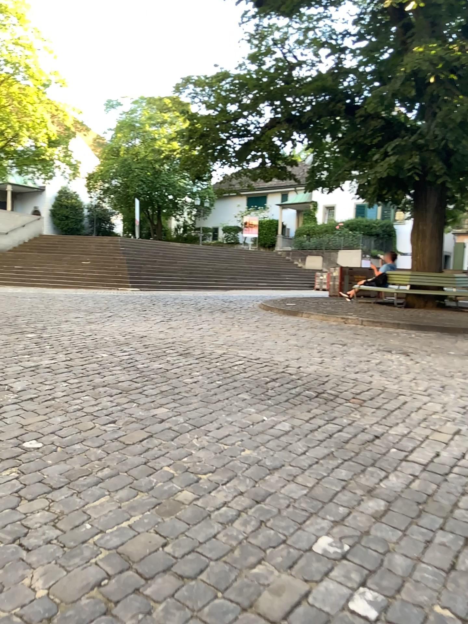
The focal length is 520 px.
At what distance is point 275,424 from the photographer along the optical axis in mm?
3621

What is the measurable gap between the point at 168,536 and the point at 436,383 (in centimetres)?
343

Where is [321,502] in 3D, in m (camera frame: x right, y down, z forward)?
(0.44, 0.99, 2.58)

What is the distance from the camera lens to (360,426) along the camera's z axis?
3.64 metres

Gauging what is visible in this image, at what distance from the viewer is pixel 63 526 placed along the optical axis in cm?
226

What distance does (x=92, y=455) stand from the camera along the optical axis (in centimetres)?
298

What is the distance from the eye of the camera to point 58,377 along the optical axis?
4535mm

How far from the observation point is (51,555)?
2061 millimetres

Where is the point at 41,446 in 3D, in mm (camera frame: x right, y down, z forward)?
(-1147, 844, 3088)

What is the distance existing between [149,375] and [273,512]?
2.47 m

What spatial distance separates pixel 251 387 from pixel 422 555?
240cm

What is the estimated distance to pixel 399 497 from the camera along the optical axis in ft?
8.75

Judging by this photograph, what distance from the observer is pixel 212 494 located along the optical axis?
2602mm

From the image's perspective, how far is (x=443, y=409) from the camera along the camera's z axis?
4.10m

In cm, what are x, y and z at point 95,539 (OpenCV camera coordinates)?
(-58, 99, 218)

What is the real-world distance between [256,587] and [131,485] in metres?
0.95

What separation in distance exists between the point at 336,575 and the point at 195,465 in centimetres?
109
